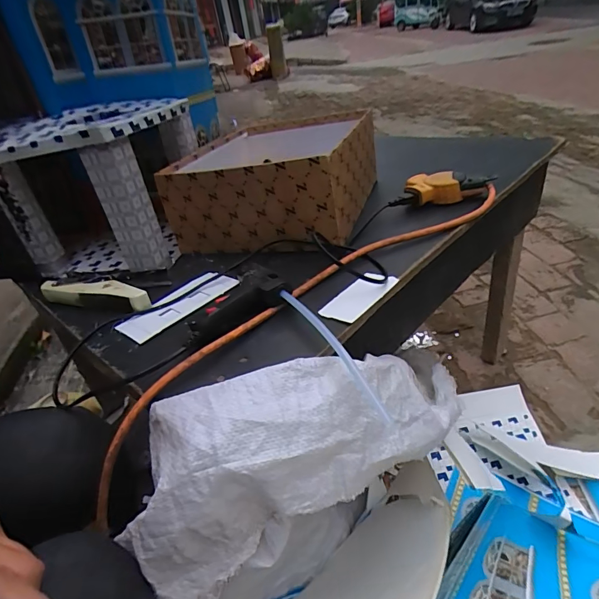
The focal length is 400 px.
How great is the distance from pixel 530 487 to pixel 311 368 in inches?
22.40

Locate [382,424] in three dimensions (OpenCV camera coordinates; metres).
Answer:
(0.069, 0.104, 0.337)

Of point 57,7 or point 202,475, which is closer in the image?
point 202,475

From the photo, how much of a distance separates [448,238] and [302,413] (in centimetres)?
28.9

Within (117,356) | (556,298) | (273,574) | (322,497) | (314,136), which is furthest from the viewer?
(556,298)

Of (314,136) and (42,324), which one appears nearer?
(314,136)

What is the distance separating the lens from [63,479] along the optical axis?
335mm

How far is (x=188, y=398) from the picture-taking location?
1.058 ft

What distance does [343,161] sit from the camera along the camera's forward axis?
0.493 meters

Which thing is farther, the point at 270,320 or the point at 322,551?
the point at 322,551

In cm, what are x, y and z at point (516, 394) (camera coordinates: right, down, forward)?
(40.6, 17.9, 75.4)

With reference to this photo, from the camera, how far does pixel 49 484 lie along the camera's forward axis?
1.087 feet

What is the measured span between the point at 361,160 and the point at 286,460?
440mm

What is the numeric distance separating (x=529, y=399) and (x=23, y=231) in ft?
3.210

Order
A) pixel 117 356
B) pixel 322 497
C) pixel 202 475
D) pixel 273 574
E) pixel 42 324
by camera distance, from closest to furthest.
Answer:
pixel 202 475
pixel 322 497
pixel 117 356
pixel 273 574
pixel 42 324

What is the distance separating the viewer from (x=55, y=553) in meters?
0.280

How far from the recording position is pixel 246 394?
318mm

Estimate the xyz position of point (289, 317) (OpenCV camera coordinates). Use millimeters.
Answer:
(-10, 18, 404)

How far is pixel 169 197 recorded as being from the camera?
526 mm

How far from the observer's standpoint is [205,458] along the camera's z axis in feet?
0.942

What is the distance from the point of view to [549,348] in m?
0.970

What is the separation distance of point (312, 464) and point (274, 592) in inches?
12.29

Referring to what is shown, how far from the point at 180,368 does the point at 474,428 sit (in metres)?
0.577
